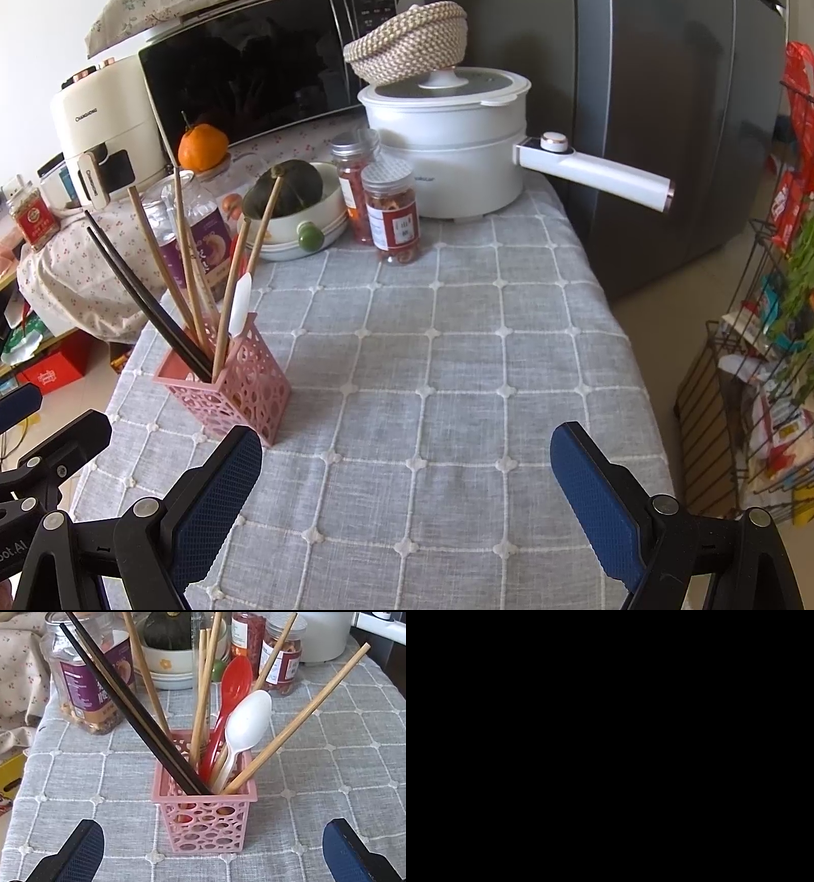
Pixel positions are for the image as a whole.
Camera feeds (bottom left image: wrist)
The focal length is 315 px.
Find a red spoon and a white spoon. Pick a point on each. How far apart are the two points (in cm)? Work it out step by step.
Red spoon: at (231, 700), depth ~ 27.1 cm
White spoon: at (245, 723), depth ~ 25.0 cm
Difference in the image plane ~ 2.3 cm
Depth difference = 27.1 - 25.0 = 2.1 cm
Distance = sqrt(difference in the image plane**2 + depth difference**2) = sqrt(2.3**2 + 2.1**2) = 3.1 cm
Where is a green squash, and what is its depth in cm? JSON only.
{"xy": [167, 626], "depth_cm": 44.0}
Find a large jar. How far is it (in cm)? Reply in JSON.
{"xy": [80, 688], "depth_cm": 35.7}
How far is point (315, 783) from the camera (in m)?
0.364
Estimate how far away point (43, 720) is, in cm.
44.0
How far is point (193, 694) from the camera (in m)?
0.476
